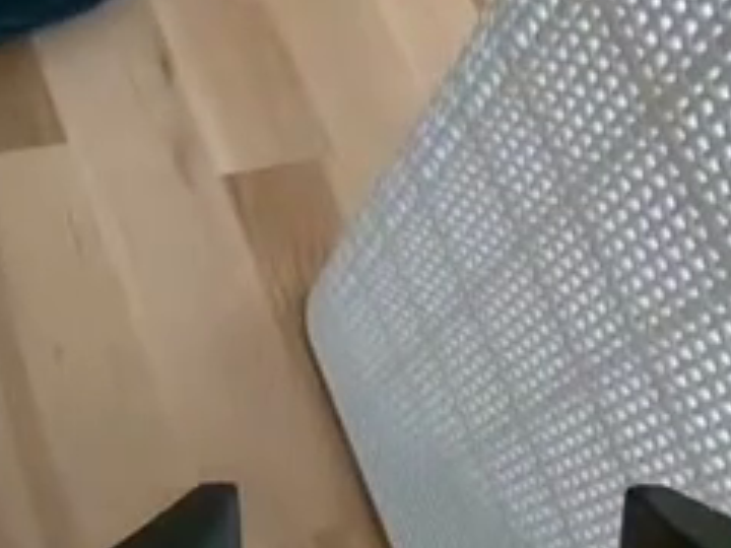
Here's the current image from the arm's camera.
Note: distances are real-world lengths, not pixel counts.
Euclidean the point at 446,272–the point at 525,101 - 0.052 meters
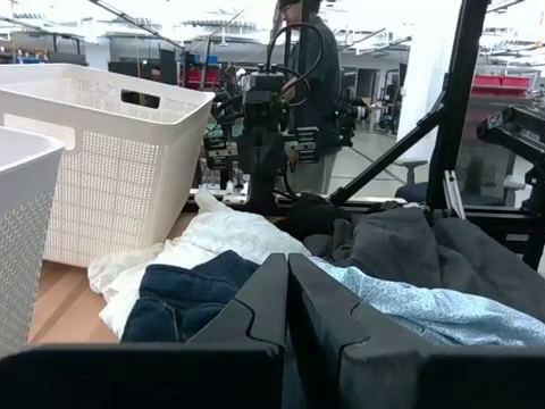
Euclidean the point at 187,215–the point at 130,147 - 0.336 meters
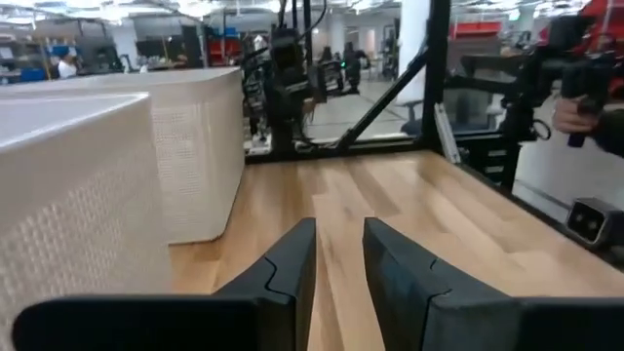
Euclidean the point at 439,106–the point at 470,267 - 0.484 meters
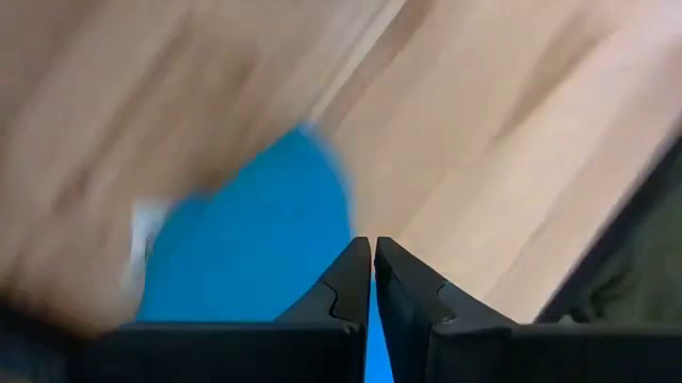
Euclidean the point at 287,297–the point at 112,65 - 0.165 meters
